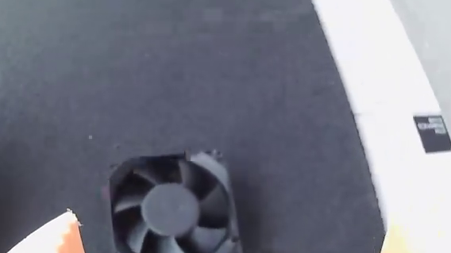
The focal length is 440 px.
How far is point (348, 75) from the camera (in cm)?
44.2
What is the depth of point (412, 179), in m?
0.392
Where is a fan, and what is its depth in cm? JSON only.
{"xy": [174, 212], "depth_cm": 31.7}
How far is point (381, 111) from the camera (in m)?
0.426
